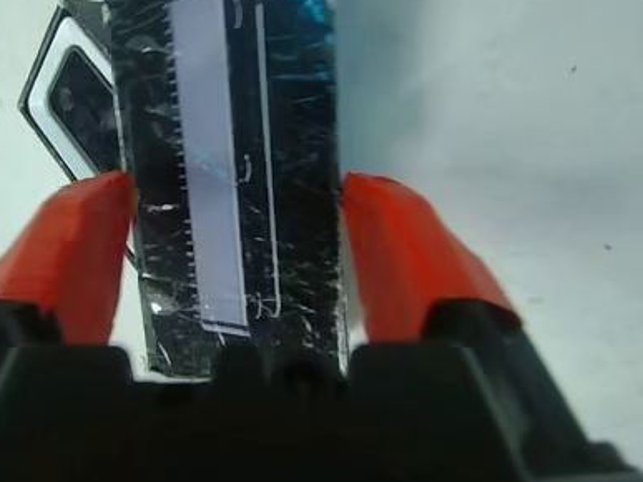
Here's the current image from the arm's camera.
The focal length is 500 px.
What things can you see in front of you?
A shiny black package with a pale strip, a dark diamond-shaped item with a white border, and a white surface

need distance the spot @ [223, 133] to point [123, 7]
3.9cm.

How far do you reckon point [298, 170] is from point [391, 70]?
3.9cm.

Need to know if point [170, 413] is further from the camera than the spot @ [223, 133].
Nope.

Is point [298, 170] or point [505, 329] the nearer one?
Point [505, 329].

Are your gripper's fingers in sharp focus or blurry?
Blurry

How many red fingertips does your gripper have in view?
Two red fingertips are in view.

